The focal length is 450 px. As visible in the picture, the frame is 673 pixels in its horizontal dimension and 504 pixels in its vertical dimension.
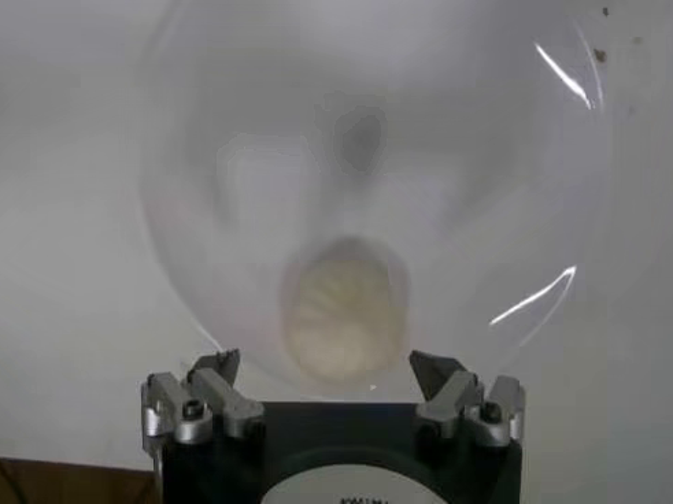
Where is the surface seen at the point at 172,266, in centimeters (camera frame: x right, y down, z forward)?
(-11.4, 1.0, 30.3)

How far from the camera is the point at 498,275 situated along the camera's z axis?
34.0cm

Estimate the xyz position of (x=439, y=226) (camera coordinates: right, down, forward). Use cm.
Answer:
(7.3, -1.8, 33.0)

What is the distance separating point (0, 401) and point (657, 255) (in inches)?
19.60

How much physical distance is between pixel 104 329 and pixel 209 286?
8.0 cm

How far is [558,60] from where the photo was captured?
32.4 cm

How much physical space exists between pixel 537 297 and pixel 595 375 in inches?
3.25

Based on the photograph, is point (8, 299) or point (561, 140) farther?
point (561, 140)

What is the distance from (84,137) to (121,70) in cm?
5.2

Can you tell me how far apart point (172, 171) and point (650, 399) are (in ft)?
1.329

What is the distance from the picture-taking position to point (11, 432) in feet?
0.990

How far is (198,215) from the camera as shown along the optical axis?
302 millimetres

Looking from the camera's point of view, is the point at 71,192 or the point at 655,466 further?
the point at 655,466

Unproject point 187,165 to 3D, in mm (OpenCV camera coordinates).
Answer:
(-100, -58, 294)

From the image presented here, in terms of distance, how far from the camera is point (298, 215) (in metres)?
0.315

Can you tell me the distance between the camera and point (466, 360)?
0.345 metres

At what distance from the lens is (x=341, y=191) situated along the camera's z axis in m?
0.318

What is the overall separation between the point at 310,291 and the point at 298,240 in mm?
37

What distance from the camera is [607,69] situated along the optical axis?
13.32 inches

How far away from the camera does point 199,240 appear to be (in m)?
0.305
